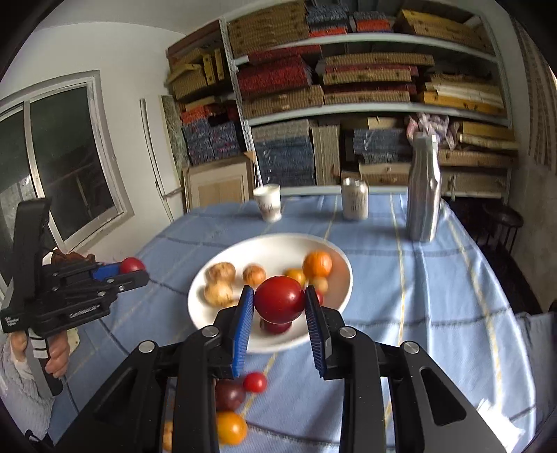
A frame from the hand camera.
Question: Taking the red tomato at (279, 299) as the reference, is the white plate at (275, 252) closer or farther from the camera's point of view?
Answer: Farther

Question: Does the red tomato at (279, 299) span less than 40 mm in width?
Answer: Yes

